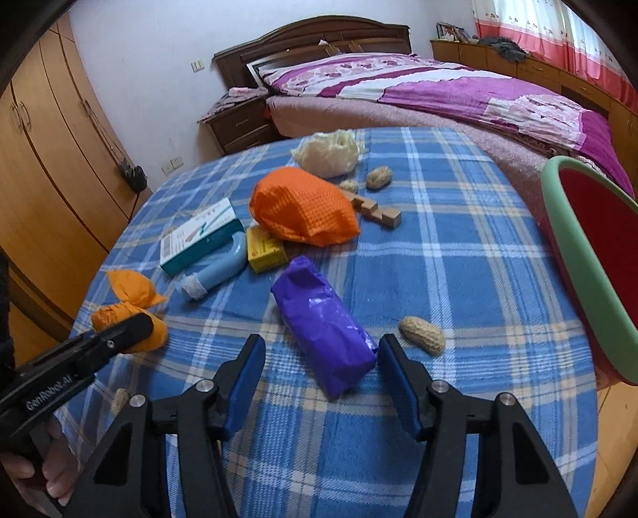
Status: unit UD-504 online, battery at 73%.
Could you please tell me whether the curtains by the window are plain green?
No, the curtains are white and pinkish red rather than plain green.
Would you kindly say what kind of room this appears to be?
It appears to be a bedroom, with a bed, a nightstand and wardrobes.
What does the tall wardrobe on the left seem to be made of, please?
Wood, or a wood-look material
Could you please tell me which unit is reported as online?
UD-504
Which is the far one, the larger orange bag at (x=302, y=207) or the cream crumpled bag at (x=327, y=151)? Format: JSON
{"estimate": "cream crumpled bag"}
